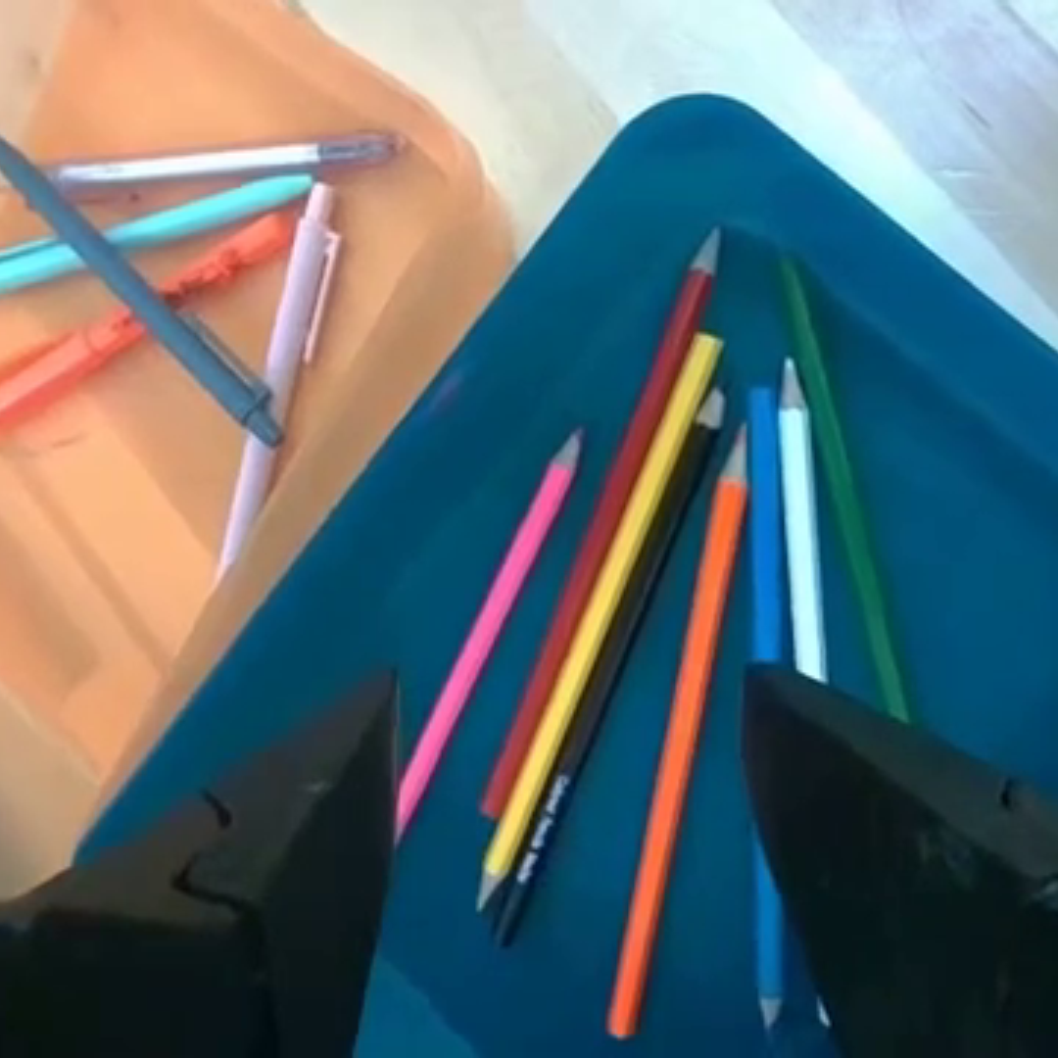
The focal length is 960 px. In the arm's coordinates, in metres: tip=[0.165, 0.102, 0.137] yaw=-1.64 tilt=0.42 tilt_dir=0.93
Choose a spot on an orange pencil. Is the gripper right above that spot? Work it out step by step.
Orange pencil: pixel (733, 486)
Spot straight below the gripper: (716, 535)
Gap right in the picture ≈ 0.003 m
Gap up in the picture ≈ 0.012 m
Picture right, in the arm's axes = (cos(yaw), sin(yaw)) = (cos(-1.64), sin(-1.64)) = (-0.069, -0.998)
Picture up, in the arm's axes = (-sin(yaw), cos(yaw)) = (0.998, -0.069)
Move = gap right × picture right + gap up × picture up = 0.003 × (-0.069, -0.998) + 0.012 × (0.998, -0.069) = (0.012, -0.004) m
Goal = tip + move = (0.165, 0.102) + (0.012, -0.004) = (0.177, 0.098) m
Length of the move = √(0.012² + (-0.004)²) = 0.013 m
Lined up (within 0.02 m)? 0.013 < 0.02, so yes
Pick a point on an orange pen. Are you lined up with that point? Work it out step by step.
Orange pen: pixel (16, 392)
Spot straight below the gripper: (716, 535)
Gap right in the picture ≈ -0.231 m
Gap up in the picture ≈ 0.038 m
Picture right, in the arm's axes = (cos(yaw), sin(yaw)) = (cos(-1.64), sin(-1.64)) = (-0.069, -0.998)
Picture up, in the arm's axes = (-sin(yaw), cos(yaw)) = (0.998, -0.069)
Move = gap right × picture right + gap up × picture up = -0.231 × (-0.069, -0.998) + 0.038 × (0.998, -0.069) = (0.054, 0.228) m
Goal = tip + move = (0.165, 0.102) + (0.054, 0.228) = (0.219, 0.330) m
Length of the move = √(0.054² + 0.228²) = 0.234 m
Lined up (within 0.02 m)? 0.234 ≥ 0.02, so no
